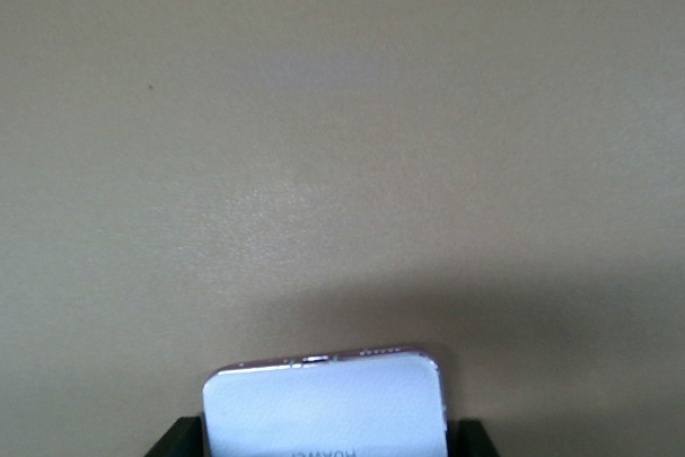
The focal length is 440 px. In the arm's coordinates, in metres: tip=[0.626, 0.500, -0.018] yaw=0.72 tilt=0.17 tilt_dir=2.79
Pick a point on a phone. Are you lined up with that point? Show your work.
Phone: at (330, 451)
Where the gripper would land: (335, 431)
Gap right in the picture ≈ 0.003 m
Gap up in the picture ≈ 0.004 m
Picture right, in the arm's axes = (cos(yaw), sin(yaw)) = (cos(0.72), sin(0.72)) = (0.752, 0.659)
Picture up, in the arm's axes = (-sin(yaw), cos(yaw)) = (-0.659, 0.752)
Move = gap right × picture right + gap up × picture up = 0.003 × (0.752, 0.659) + 0.004 × (-0.659, 0.752) = (0.000, 0.005) m
Target = tip + move = (0.626, 0.500) + (0.000, 0.005) = (0.626, 0.505) m
Distance to move = √(0.000² + 0.005²) = 0.005 m
Lined up (within 0.02 m)? 0.005 < 0.02, so yes
